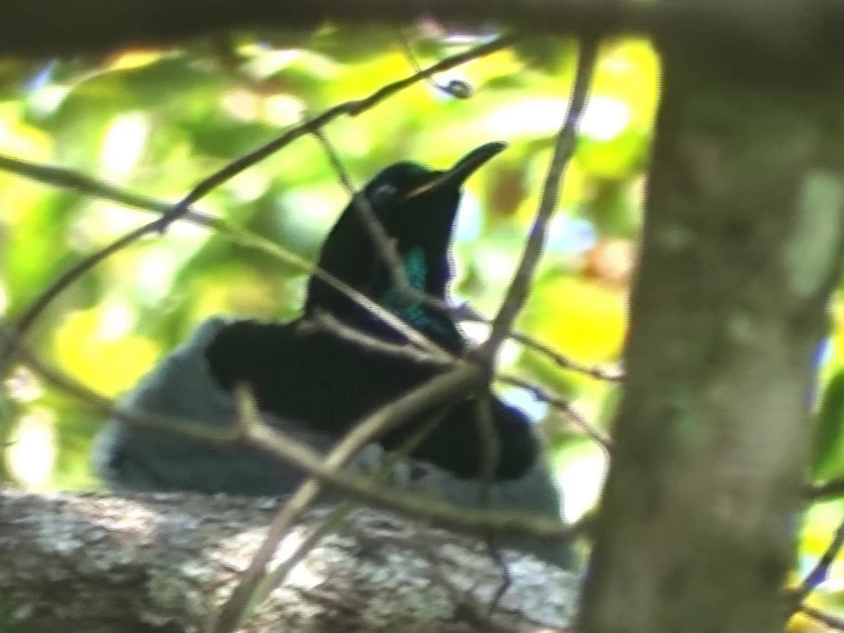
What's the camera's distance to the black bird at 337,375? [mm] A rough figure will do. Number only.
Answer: 813
